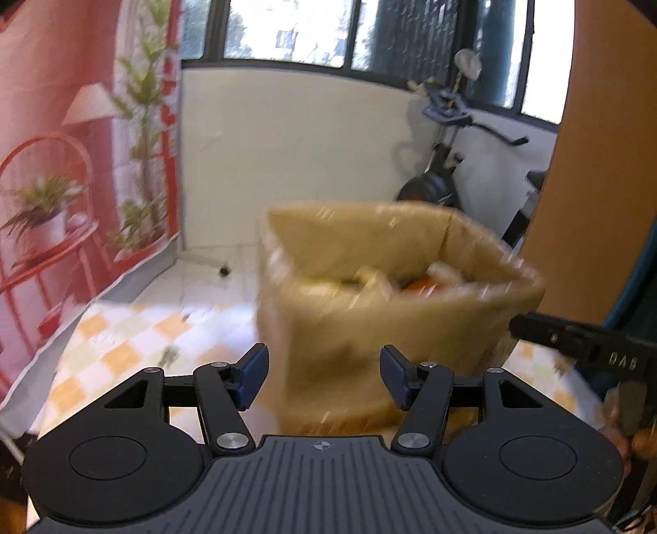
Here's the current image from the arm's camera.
Guess how far point x=397, y=158 is from the lens.
Answer: 6 ft.
Estimate the camera's range to point x=445, y=94.
Answer: 4 ft.
Distance of point x=503, y=297 relative to point x=445, y=94?
Answer: 5 ft.
Length of the straight line joining point x=281, y=123 and point x=150, y=281?
Answer: 3 ft.
Answer this for the image: point x=150, y=281 closer to the camera than point x=503, y=297?
Answer: No.
